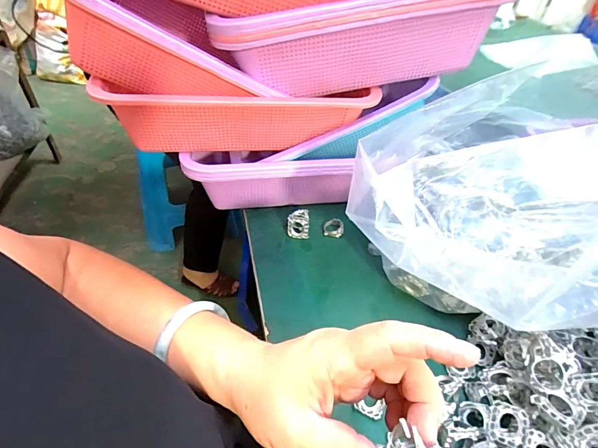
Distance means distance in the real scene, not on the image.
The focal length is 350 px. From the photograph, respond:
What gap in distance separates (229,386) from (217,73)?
264mm

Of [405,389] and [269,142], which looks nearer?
[405,389]

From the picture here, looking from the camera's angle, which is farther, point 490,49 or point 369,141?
point 490,49

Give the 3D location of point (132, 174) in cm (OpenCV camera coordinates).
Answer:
(-74.0, -22.1, 155.9)

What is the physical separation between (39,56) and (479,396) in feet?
8.374

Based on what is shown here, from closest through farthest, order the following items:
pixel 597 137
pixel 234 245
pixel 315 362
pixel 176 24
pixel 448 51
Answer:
pixel 315 362 → pixel 597 137 → pixel 176 24 → pixel 448 51 → pixel 234 245

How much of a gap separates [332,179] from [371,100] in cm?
9.9

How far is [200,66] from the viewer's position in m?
0.314

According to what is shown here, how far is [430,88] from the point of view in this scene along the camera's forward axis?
39.5 cm

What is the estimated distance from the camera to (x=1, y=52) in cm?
115.2

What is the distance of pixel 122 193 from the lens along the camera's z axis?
1.507 m

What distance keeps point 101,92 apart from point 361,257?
31.8cm

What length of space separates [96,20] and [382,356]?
1.067 feet

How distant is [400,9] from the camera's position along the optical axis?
309 mm

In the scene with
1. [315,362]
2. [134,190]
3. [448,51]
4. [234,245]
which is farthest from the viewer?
[134,190]

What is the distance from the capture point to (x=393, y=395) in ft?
0.707

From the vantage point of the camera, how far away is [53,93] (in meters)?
1.937

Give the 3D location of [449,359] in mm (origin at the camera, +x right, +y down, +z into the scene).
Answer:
(69, 63, 161)

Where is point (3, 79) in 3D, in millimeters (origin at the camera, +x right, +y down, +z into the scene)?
(-1017, -499, 1204)

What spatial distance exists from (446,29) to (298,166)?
199 millimetres

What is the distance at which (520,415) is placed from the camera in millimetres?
270

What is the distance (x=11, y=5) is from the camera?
1.975 metres
